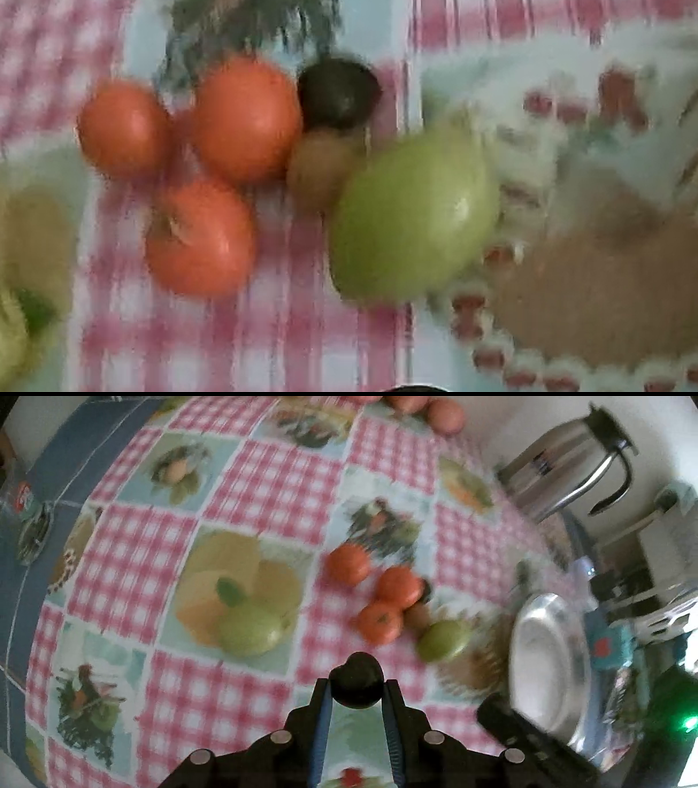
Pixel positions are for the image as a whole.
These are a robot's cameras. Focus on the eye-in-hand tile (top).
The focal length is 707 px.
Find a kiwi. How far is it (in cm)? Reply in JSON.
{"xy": [323, 167], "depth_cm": 20.1}
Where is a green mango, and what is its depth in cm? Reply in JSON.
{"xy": [414, 214], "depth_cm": 17.7}
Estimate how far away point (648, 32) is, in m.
0.206
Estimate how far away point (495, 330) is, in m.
0.195
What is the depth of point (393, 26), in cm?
23.4
